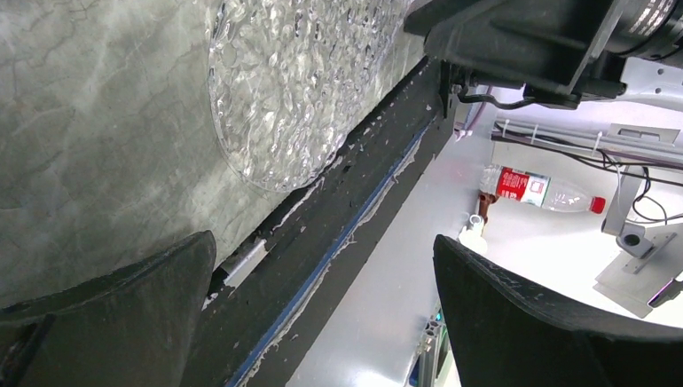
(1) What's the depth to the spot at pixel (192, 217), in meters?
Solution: Somewhere near 0.158 m.
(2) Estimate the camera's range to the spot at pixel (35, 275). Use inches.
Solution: I'd say 4.3 in.
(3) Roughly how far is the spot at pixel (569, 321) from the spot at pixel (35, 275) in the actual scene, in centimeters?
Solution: ~13.7 cm
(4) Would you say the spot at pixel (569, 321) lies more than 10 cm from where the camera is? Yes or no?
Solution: No
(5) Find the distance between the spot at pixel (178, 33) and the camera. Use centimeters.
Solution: It's 13.1 cm away.
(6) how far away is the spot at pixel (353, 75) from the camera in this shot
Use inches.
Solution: I'd say 9.5 in.
